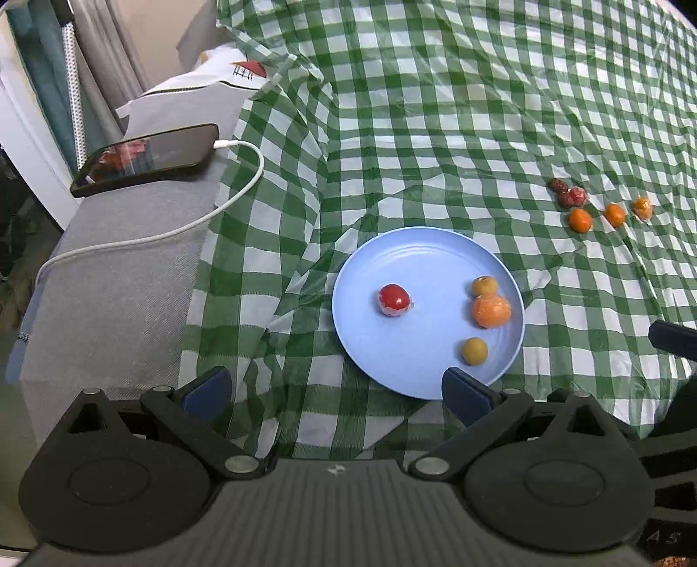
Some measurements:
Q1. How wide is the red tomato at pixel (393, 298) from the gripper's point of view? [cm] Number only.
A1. 2.9

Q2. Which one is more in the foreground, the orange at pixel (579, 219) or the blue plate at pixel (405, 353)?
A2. blue plate

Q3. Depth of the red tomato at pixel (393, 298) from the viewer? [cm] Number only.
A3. 31.5

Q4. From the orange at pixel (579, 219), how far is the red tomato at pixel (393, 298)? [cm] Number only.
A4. 31.5

